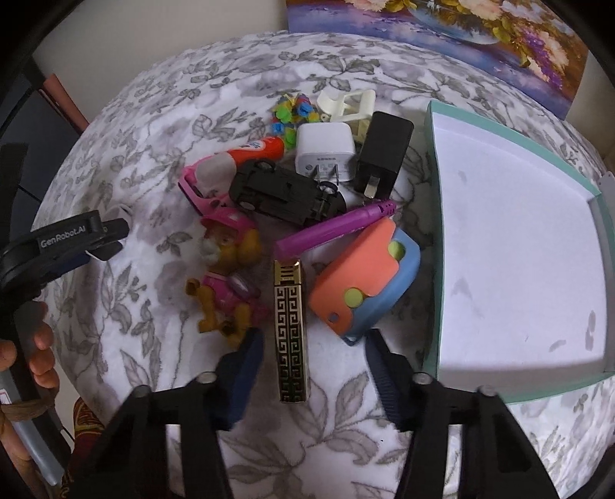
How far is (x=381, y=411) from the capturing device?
119 mm

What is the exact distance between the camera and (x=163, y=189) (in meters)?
0.18

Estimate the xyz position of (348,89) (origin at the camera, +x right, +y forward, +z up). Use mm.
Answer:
(39, 198, 196)

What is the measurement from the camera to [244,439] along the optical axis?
119mm

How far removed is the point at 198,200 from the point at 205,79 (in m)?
0.28

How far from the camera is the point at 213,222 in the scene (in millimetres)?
127

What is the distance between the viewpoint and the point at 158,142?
20.9cm

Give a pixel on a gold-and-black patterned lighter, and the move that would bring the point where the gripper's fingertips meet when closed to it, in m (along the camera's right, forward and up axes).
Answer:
[290, 326], offset (-0.012, -0.009, 0.007)

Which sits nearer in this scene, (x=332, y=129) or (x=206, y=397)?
(x=206, y=397)

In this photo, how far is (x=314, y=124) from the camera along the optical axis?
0.495ft

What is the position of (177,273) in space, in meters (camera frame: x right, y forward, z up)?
(-0.101, 0.157, -0.003)

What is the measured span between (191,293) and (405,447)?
0.560 feet

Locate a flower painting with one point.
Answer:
[441,30]

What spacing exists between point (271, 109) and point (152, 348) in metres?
0.24

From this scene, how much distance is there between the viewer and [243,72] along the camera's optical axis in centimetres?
23.8

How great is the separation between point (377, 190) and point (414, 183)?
4.0 cm

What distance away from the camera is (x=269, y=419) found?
0.12m

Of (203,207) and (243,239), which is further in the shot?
(203,207)

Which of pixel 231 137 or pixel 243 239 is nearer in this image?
pixel 243 239
